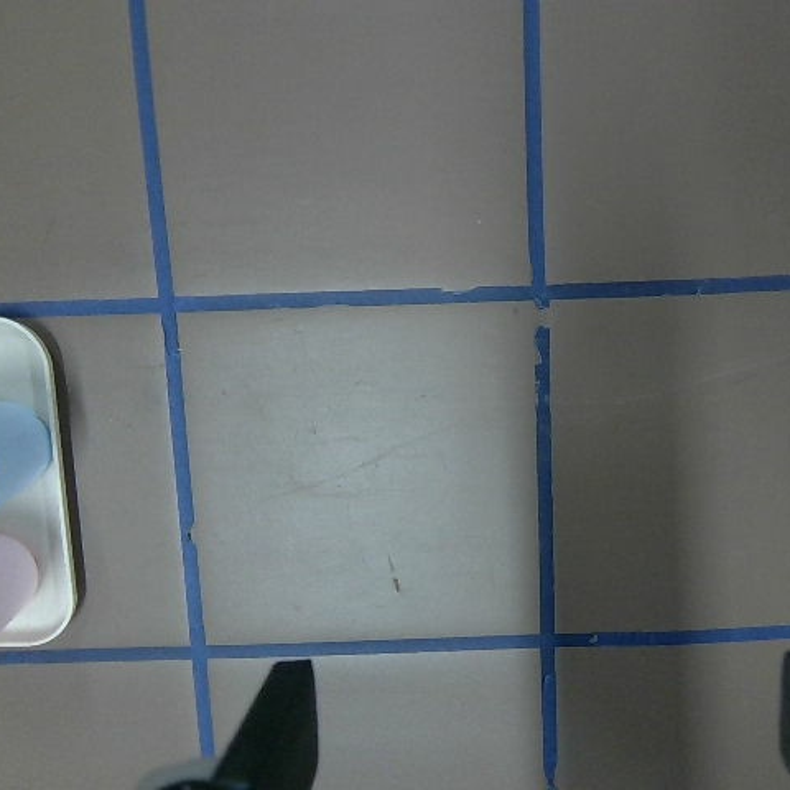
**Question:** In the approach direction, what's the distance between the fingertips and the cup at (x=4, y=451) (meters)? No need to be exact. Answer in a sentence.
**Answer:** Projected onto the approach axis, the distance from the fingertips to the cup at (x=4, y=451) comes to 0.30 m.

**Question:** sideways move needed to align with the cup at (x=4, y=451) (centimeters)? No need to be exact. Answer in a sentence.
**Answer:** The left/right displacement of the cup at (x=4, y=451) relative to the tool tip is 30 cm to the left.

